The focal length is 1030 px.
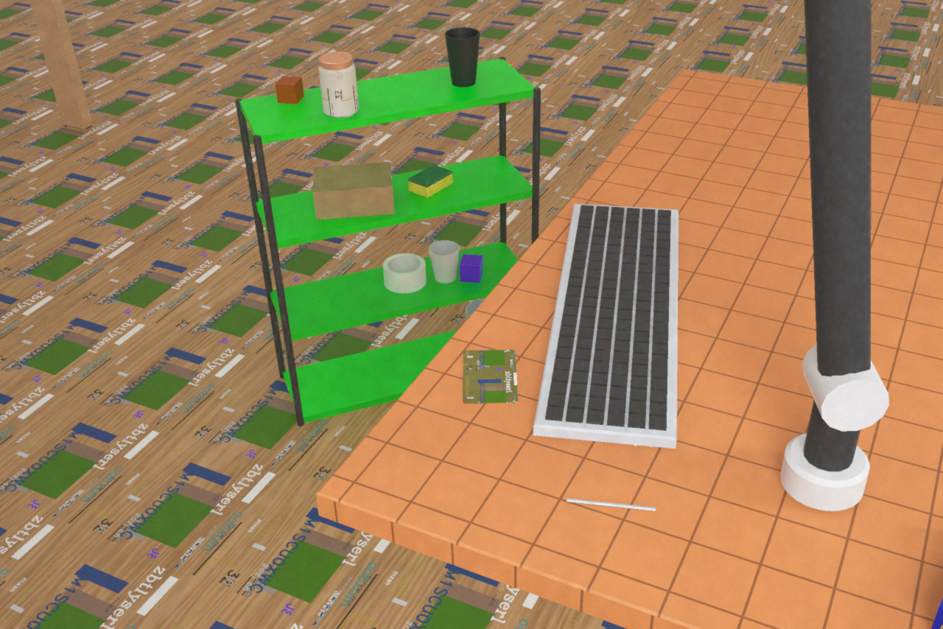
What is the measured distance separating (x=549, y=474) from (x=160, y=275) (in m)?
2.25

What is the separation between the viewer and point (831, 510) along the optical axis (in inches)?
34.20

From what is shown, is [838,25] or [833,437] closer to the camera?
[838,25]

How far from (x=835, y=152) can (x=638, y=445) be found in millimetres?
348

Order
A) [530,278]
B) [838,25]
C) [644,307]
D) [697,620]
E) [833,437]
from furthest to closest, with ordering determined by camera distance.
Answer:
[530,278]
[644,307]
[833,437]
[697,620]
[838,25]

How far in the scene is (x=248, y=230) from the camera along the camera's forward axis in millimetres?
3137

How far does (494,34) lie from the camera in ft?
14.80

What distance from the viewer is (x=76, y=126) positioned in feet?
12.42

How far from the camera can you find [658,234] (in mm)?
1229

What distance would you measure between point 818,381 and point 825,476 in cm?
8.9

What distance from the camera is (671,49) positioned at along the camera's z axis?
4314 mm

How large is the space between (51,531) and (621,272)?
1.49 metres

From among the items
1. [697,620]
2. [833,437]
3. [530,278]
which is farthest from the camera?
[530,278]

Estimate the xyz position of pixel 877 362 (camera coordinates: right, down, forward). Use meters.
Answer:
(0.409, 0.049, 1.042)

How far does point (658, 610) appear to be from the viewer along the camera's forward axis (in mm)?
792

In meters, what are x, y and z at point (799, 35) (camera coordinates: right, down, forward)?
(1.402, -1.191, 4.416)

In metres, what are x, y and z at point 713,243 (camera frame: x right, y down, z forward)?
(0.291, -0.085, 1.242)

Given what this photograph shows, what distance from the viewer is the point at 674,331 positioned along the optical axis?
107.1 cm

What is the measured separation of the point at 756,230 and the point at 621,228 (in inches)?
6.71

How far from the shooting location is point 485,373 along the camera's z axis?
104.1 centimetres

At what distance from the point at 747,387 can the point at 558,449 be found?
21.0cm

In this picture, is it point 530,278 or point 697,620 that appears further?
point 530,278
